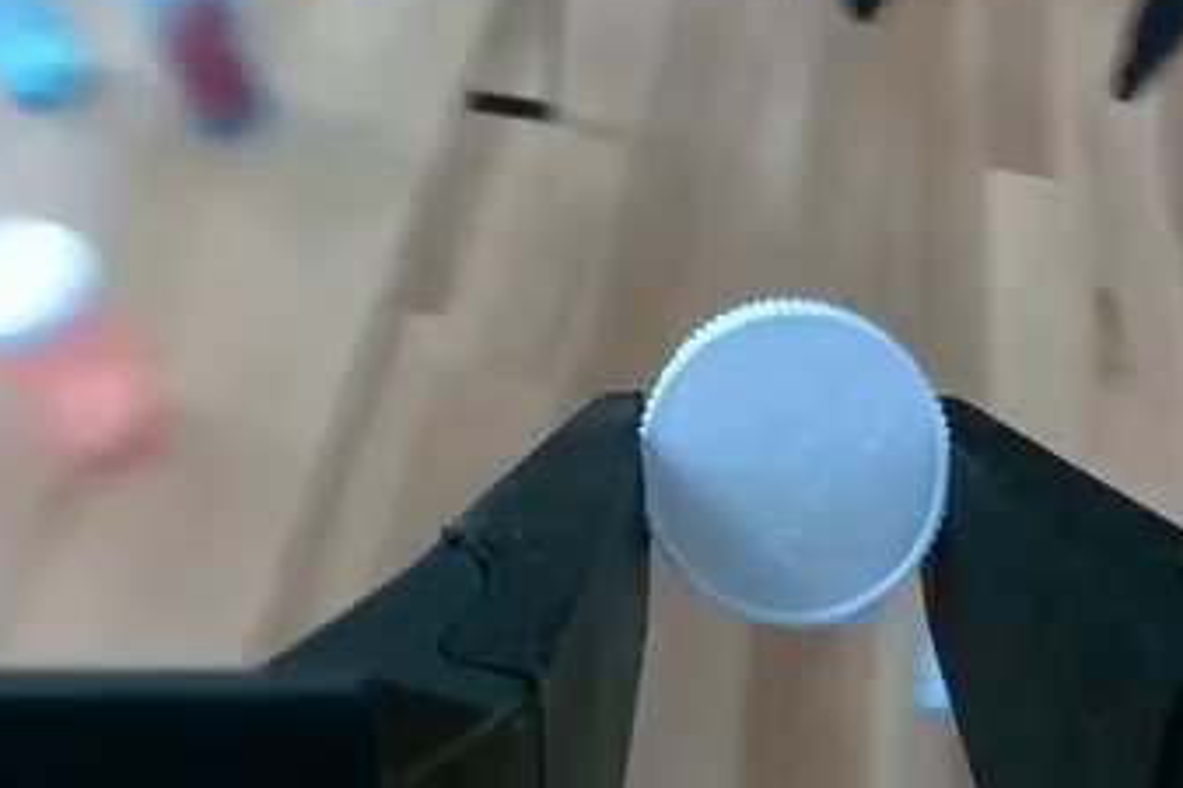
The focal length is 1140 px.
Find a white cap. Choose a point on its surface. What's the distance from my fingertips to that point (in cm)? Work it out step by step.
Where the fingertips would meet: pixel (802, 453), depth: about 11.0 cm
White cap: pixel (796, 418), depth: about 9.6 cm
Forward = object depth - fingertip depth = 9.6 - 11.0 = -1.4 cm
Right of the fingertips: about -0.2 cm
Down from the fingertips: about -0.5 cm
Distance = sqrt(forward^2 + right^2 + down^2) = sqrt((-1.4)^2 + (-0.2)^2 + (-0.5)^2) = 1.5 cm
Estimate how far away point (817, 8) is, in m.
0.58
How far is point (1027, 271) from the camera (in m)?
0.49
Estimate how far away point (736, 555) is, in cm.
9.6
